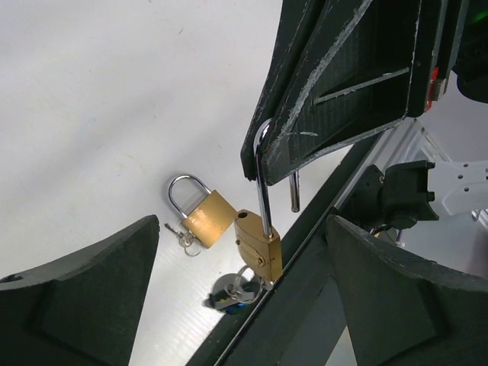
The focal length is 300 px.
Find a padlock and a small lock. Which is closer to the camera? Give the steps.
Padlock: pixel (214, 215), depth ≈ 40.3 cm
Small lock: pixel (260, 251), depth ≈ 14.4 cm
Depths: 14.4 < 40.3
Closer to the camera: small lock
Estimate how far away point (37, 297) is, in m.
0.063
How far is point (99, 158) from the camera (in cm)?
37.2
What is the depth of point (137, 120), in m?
0.405
